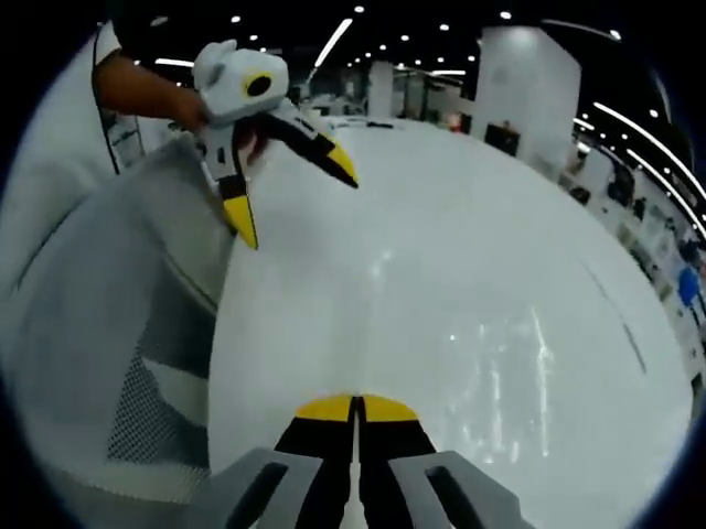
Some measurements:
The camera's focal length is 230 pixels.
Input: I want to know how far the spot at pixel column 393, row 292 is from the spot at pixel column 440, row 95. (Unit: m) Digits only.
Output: 5.201
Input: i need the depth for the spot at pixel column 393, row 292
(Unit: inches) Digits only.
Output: 8.9
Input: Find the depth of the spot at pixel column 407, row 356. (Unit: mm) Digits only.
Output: 177
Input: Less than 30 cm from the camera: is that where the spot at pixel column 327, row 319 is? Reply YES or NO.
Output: YES
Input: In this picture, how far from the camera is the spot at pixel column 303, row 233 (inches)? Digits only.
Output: 11.4
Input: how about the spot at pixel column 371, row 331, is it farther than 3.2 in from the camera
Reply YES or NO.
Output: YES
